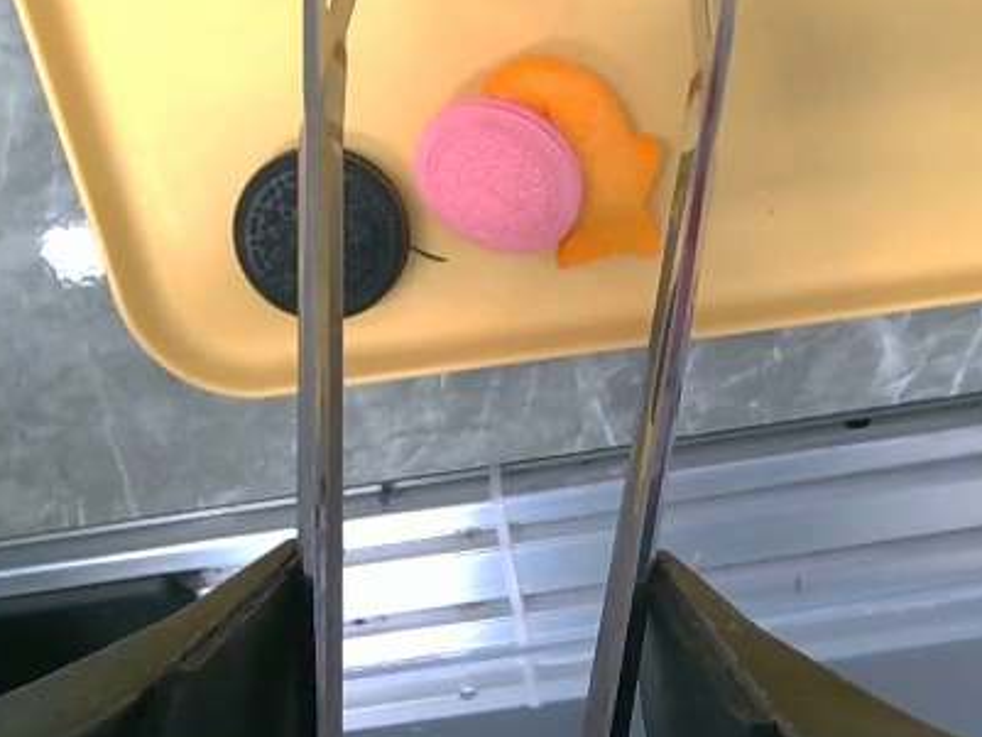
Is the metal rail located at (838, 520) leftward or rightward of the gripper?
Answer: right
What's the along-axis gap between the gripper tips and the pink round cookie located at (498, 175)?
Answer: 12.5 cm
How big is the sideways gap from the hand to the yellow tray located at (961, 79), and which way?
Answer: 12.3 cm to the right
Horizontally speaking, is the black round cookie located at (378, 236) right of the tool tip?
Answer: nope
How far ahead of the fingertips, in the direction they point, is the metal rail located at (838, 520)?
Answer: 10.7 cm
